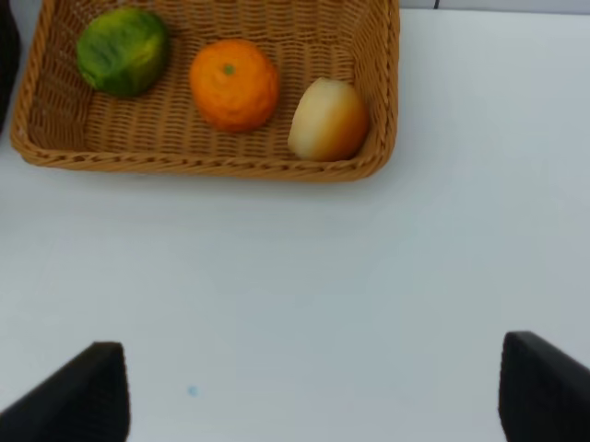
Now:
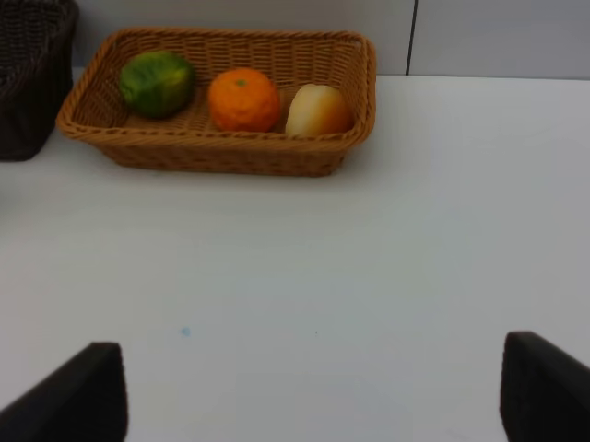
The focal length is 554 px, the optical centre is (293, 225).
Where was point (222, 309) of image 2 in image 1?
[228, 367]
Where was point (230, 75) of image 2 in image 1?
[215, 57]
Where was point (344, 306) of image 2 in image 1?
[358, 362]
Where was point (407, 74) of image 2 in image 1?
[436, 7]
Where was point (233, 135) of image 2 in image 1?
[227, 162]
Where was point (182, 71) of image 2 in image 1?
[154, 39]
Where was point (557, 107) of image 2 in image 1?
out of view
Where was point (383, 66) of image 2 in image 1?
[404, 0]
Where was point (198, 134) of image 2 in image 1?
[185, 160]
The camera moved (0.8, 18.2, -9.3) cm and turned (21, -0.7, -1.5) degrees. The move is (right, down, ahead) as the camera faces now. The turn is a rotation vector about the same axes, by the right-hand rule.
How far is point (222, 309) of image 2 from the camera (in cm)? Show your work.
In image 1: (228, 367)
Lens distortion: small
Without the rotation = (228, 367) rotated by (-21, 0.7, 1.5) degrees = (216, 616)
Disparity in y = 616 - 309 = 307 px
Pixels from centre = 616 - 225 = 391 px
Depth = (focal length · move down - pixels from centre · move ahead) / disparity = (554 · 18.2 - 391 · (-9.3)) / 307 = (10082.8 - (-3636.3)) / 307 = 13719.1 / 307 = 44.7 cm
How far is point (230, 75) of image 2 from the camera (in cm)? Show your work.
In image 1: (215, 57)
Lens distortion: small
Without the rotation = (215, 57) rotated by (-21, 0.7, 1.5) degrees = (227, 263)
Disparity in y = 263 - 75 = 188 px
Pixels from centre = 263 - 225 = 38 px
Depth = (focal length · move down - pixels from centre · move ahead) / disparity = (554 · 18.2 - 38 · (-9.3)) / 188 = (10082.8 - (-353.4)) / 188 = 10436.2 / 188 = 55.5 cm
